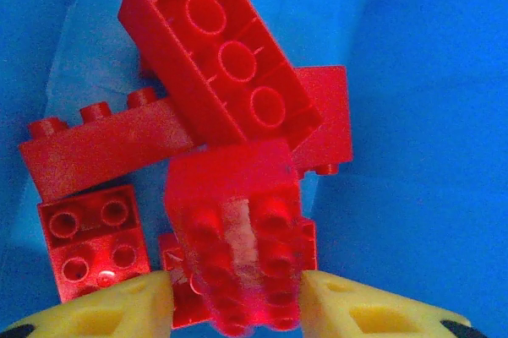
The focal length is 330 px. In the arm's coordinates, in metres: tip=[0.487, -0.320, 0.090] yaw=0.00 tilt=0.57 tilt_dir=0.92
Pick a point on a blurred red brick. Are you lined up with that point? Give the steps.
Blurred red brick: pixel (237, 221)
Where the gripper would land: (235, 288)
Gap right in the image ≈ -0.005 m
Gap up in the image ≈ 0.021 m
Image right, in the arm's axes = (cos(yaw), sin(yaw)) = (cos(0.00), sin(0.00)) = (1.000, 0.000)
Image up, in the arm's axes = (-sin(yaw), cos(yaw)) = (0.000, 1.000)
Move = gap right × image right + gap up × image up = -0.005 × (1.000, 0.000) + 0.021 × (0.000, 1.000) = (-0.005, 0.021) m
Goal = tip + move = (0.487, -0.320) + (-0.005, 0.021) = (0.482, -0.299) m
Distance to move = √((-0.005)² + 0.021²) = 0.022 m
Lined up (within 0.02 m)? 0.022 ≥ 0.02, so no
